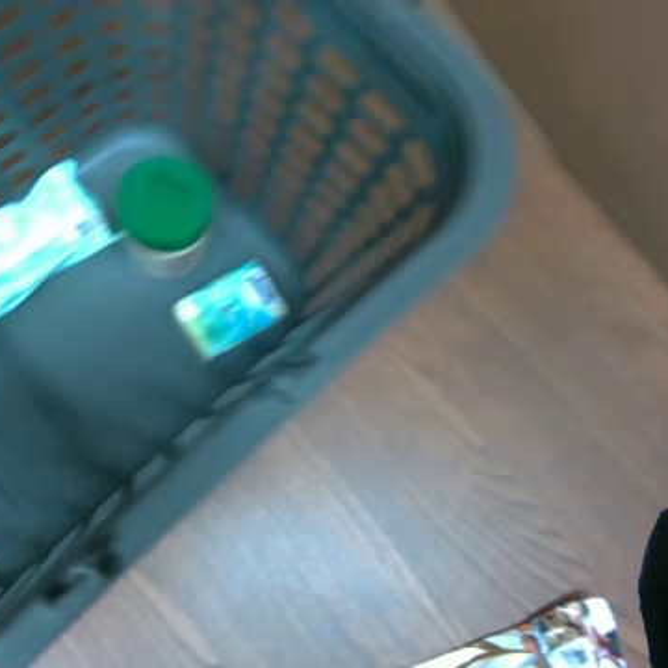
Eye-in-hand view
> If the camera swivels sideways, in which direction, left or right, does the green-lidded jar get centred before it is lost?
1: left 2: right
1
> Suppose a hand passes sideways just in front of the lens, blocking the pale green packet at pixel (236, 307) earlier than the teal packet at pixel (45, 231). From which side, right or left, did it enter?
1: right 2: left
1
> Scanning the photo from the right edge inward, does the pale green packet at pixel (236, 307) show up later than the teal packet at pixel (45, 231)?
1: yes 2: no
2
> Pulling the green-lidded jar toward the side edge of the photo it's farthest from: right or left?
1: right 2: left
1
